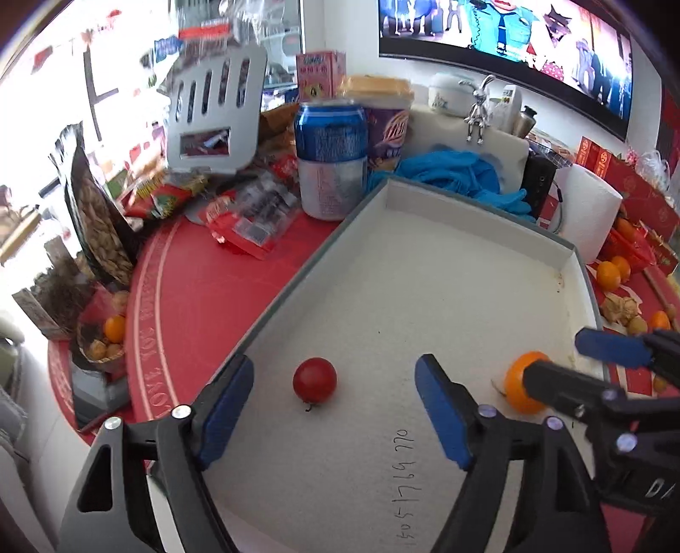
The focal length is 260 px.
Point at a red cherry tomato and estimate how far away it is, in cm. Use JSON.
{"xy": [315, 380], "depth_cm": 11.7}
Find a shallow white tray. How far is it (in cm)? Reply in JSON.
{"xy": [425, 272], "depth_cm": 18.7}
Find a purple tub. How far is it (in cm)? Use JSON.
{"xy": [389, 128], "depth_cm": 20.8}
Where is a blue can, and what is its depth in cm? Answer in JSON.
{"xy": [330, 158], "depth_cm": 19.0}
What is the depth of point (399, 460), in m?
0.103
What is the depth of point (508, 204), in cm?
21.0
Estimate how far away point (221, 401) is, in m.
0.077
